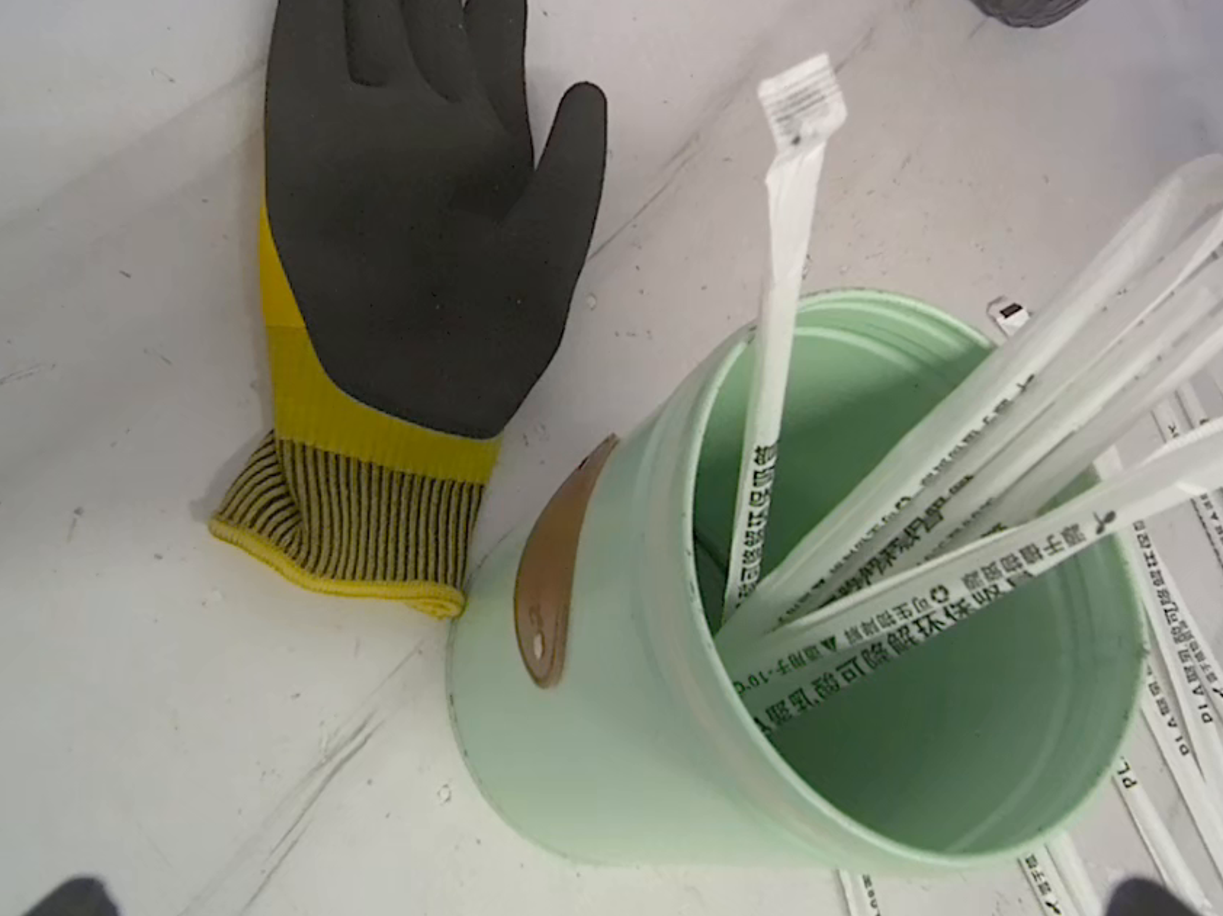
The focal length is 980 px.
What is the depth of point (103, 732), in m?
0.254
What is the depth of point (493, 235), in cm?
32.9
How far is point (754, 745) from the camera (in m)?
0.157
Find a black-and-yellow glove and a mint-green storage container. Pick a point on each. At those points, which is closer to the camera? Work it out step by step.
Black-and-yellow glove: at (426, 232), depth ≈ 32.5 cm
Mint-green storage container: at (629, 765), depth ≈ 20.2 cm
Compare the depths: 20.2 < 32.5
Closer: mint-green storage container
